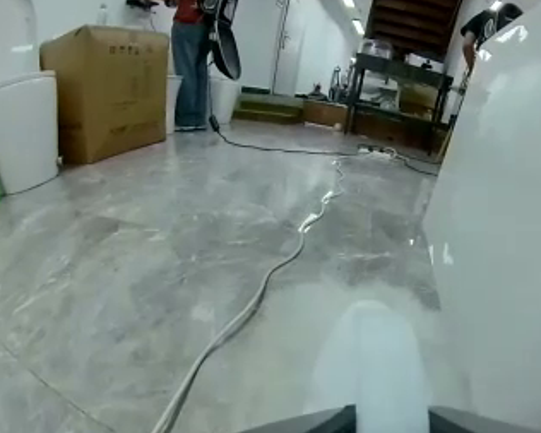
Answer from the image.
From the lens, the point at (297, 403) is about 10 in away.
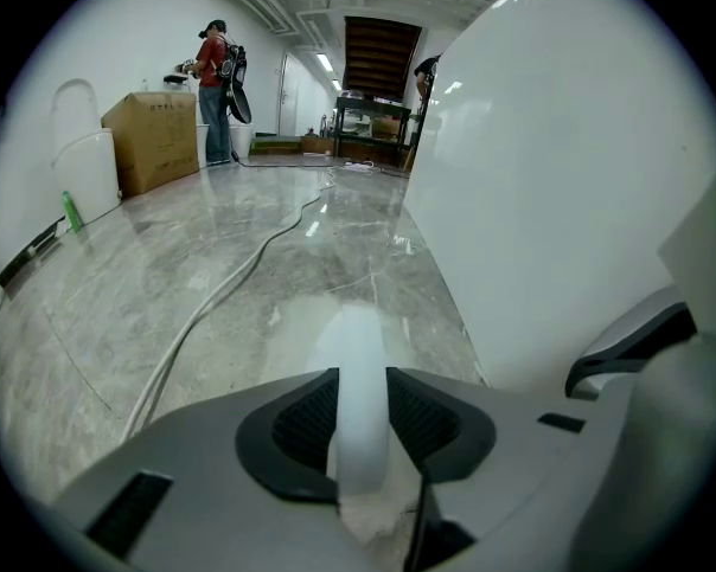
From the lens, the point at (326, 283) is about 10 in away.
